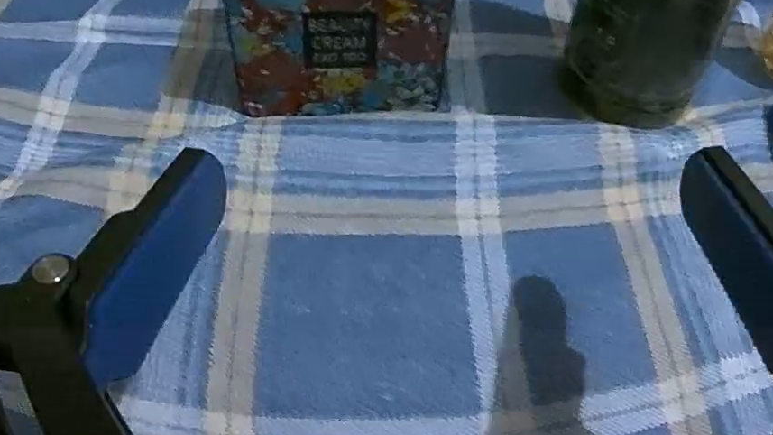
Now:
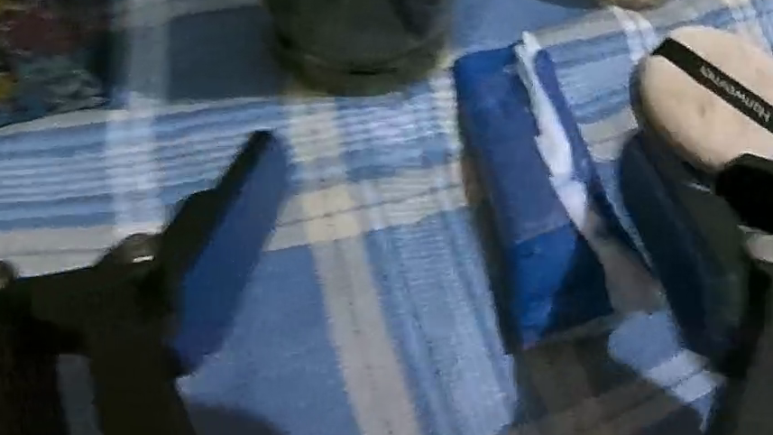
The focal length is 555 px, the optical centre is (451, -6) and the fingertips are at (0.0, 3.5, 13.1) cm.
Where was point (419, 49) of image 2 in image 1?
[683, 99]
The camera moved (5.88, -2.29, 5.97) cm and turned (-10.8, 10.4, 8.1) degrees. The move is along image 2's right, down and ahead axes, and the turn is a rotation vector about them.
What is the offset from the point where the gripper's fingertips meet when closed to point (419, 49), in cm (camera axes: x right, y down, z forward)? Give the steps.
In image 1: (683, 99)
Lens distortion: too large to triangulate
Depth by eye: about 14.2 cm
Right of the camera = (x - centre x) * depth / focal length = (419 - 451) * 14.2 / 555 = -0.8 cm
Down from the camera = (y - centre y) * depth / focal length = (49 - (-6)) * 14.2 / 555 = 1.4 cm
From the fingertips = (right, down, depth) - fingertips = (-0.8, 1.4, 14.2) - (0.0, 3.5, 13.1) = (-0.8, -2.1, 1.1) cm
Between the fingers? no
